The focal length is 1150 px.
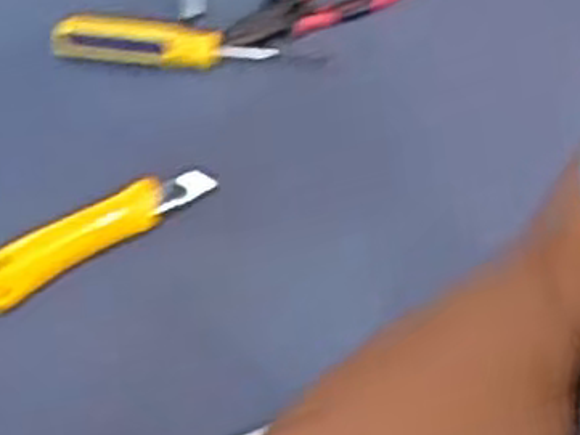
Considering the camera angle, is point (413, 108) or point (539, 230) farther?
point (413, 108)

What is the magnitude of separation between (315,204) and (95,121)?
0.168 meters

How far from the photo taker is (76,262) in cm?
77.8

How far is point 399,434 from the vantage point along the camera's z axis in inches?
15.46

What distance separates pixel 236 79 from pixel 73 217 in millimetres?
151

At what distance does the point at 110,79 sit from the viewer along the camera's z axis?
0.830 meters

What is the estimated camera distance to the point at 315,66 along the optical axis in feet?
2.689

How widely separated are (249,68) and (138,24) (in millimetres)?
87

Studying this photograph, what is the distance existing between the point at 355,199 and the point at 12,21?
29.4 centimetres

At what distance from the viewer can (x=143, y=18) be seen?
0.834 metres

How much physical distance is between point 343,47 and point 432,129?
0.088 metres

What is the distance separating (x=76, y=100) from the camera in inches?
32.60

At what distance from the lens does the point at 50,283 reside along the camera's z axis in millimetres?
773

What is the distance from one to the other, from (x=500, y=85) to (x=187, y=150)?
230mm

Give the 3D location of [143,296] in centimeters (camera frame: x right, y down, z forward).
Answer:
(-9.9, 5.3, 78.7)

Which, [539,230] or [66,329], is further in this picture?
[66,329]

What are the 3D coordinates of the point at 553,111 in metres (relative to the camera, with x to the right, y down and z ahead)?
(0.191, -0.077, 0.826)

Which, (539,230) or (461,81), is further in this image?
(461,81)

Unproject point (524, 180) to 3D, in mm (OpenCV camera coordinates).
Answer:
(169, -27, 828)

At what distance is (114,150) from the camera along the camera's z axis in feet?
2.655

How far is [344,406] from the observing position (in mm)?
394
